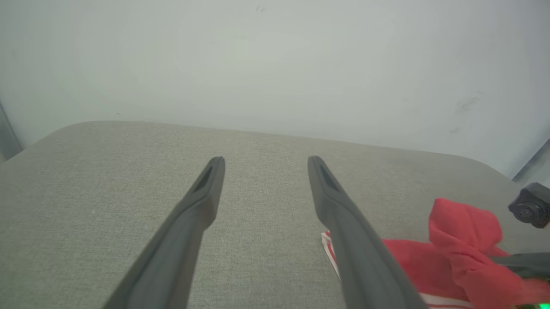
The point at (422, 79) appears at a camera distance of 63.9 cm.
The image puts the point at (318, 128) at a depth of 69.0 cm.
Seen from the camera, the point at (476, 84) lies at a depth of 66.5 cm.
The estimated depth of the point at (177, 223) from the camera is 6.7 cm.
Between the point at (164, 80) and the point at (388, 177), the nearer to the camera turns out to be the point at (388, 177).
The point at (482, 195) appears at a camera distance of 40.5 cm.
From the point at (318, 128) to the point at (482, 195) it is 42.6 cm.
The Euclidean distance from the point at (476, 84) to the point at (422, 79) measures 21.0 cm.
